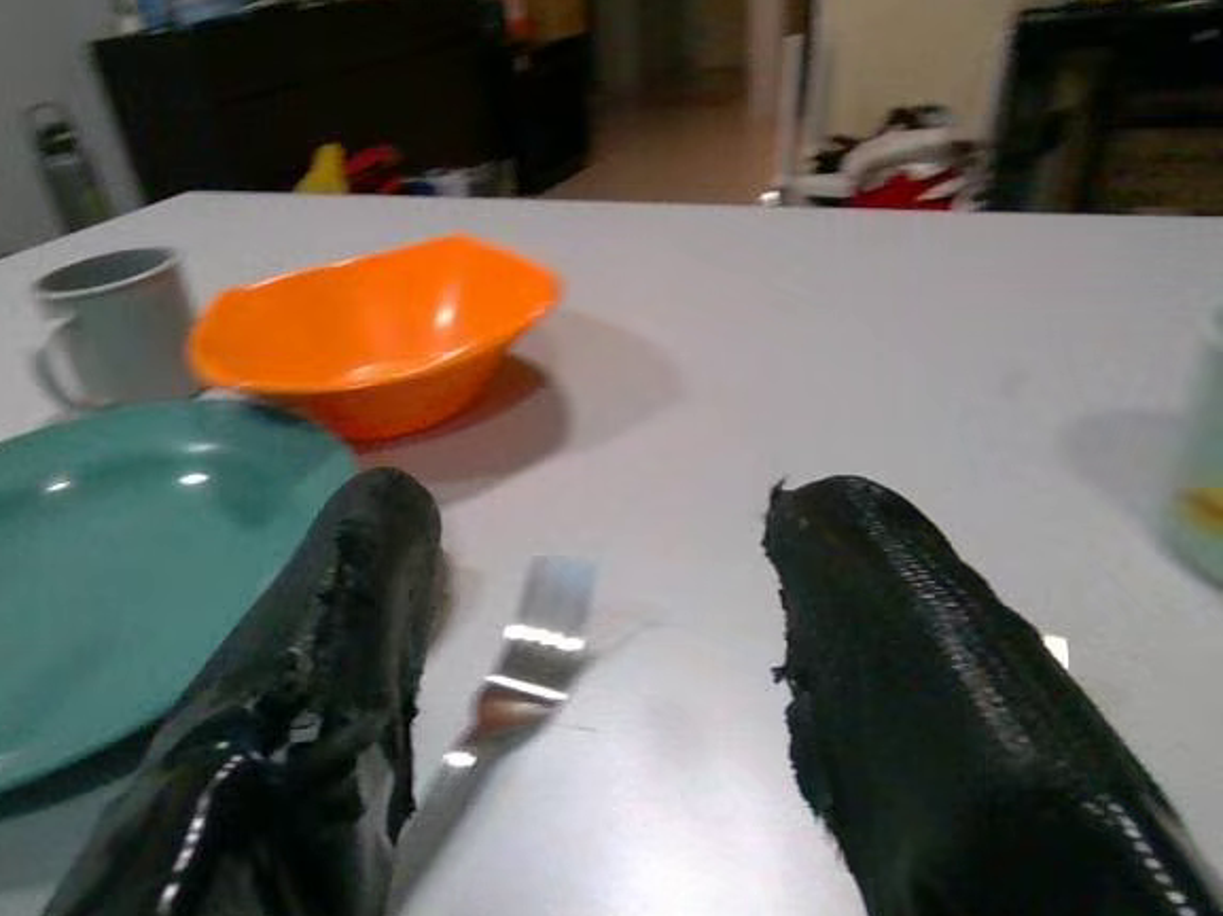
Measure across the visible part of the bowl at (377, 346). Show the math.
Real span: about 15.9 cm
Endpoints: (211, 385), (556, 305)
Span in the image = sqrt((556 - 211)^2 + (385 - 305)^2) = 354 px
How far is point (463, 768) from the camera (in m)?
0.251
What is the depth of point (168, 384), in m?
0.481
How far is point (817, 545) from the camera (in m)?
0.086
